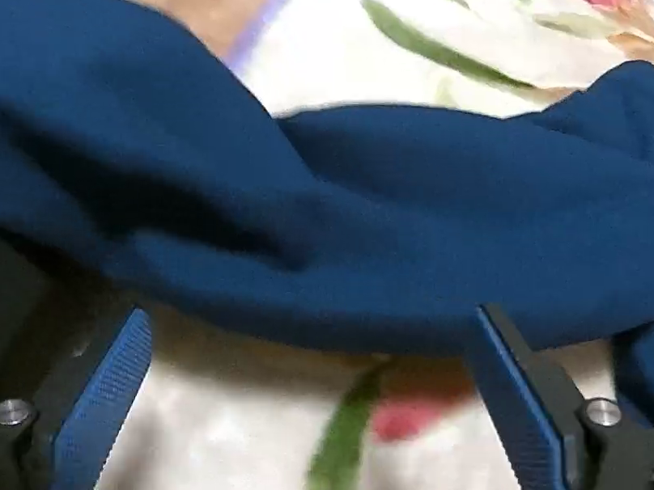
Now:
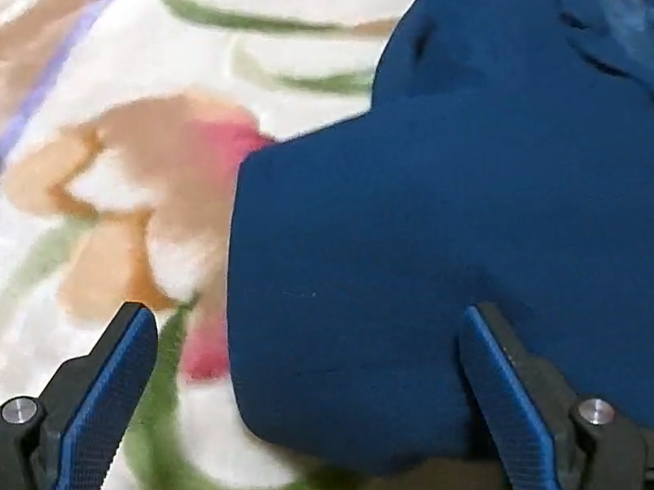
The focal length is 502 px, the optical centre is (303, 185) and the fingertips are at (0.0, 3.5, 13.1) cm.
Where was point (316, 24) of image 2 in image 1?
[516, 79]
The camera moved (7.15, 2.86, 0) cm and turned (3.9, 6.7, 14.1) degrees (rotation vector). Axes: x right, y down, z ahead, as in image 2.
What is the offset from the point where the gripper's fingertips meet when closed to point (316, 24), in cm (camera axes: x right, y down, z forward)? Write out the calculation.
Match in image 1: (516, 79)
Lens distortion: too large to triangulate
Depth by eye ~ 30.6 cm
Right of the camera ~ 0.9 cm
Down from the camera ~ -10.2 cm
Offset = (right, down, depth) - fingertips = (0.9, -10.2, 30.6) - (0.0, 3.5, 13.1) = (0.9, -13.7, 17.5) cm
Between the fingers? no
